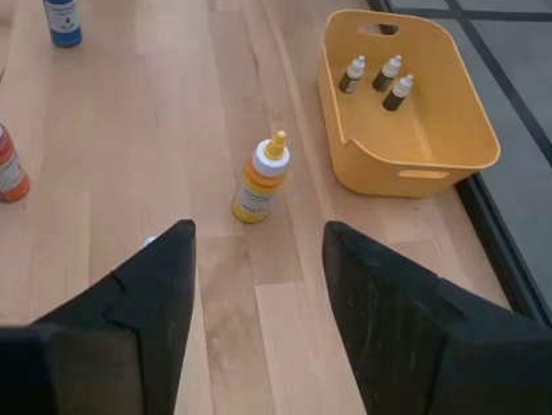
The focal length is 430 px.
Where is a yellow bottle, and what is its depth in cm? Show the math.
Pixel: (262, 180)
Edge pixels: (246, 170), (280, 183)
Size in the image = sqrt((280 - 246)^2 + (183 - 170)^2) = 36 px
Actual size ≈ 3.0 cm
Depth = focal length * actual size / size in the image = 430 * 3.0 / 36 = 35.8 cm
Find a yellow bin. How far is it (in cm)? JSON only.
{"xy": [409, 150], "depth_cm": 47.8}
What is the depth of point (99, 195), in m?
0.402
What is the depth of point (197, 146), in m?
0.447
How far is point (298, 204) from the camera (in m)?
0.426
